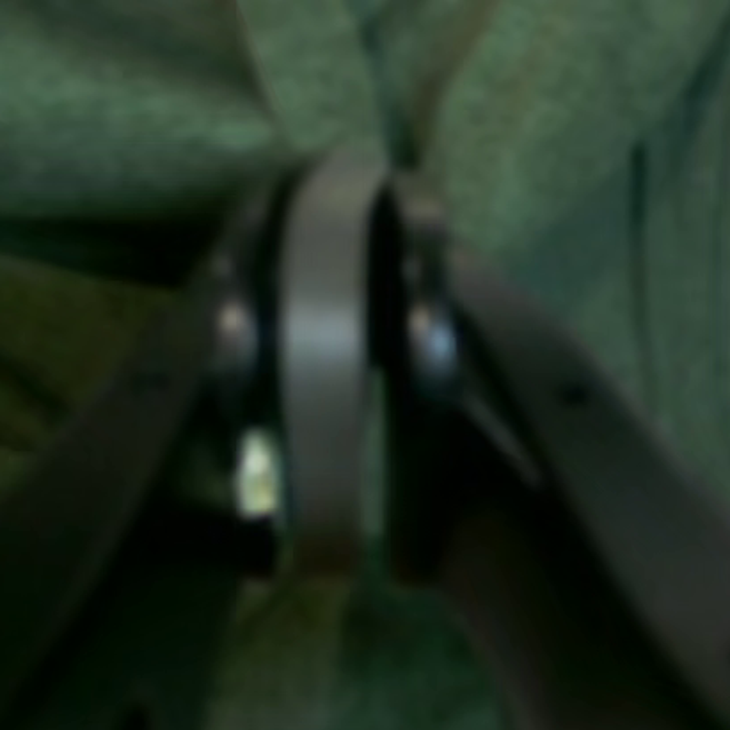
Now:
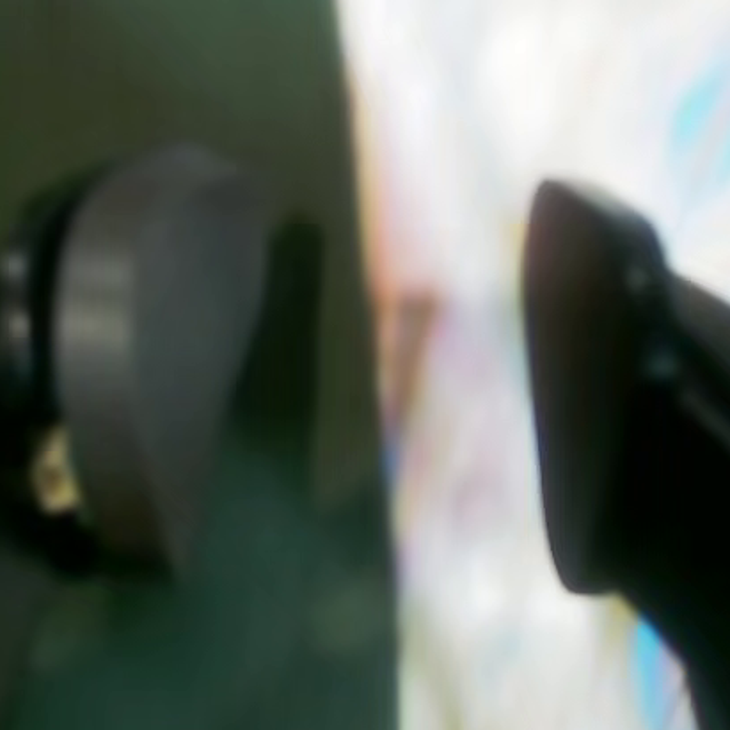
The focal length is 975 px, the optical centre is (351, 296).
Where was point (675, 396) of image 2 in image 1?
on the gripper
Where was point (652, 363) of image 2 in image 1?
on the gripper
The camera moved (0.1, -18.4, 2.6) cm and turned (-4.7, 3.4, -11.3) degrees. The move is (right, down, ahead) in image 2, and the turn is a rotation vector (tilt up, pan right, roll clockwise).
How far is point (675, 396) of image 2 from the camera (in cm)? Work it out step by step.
In image 1: it moves with the camera, so can't triangulate
Depth ≈ 8.1 cm
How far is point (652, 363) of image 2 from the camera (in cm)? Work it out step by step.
In image 1: it moves with the camera, so can't triangulate
Depth ≈ 8.3 cm
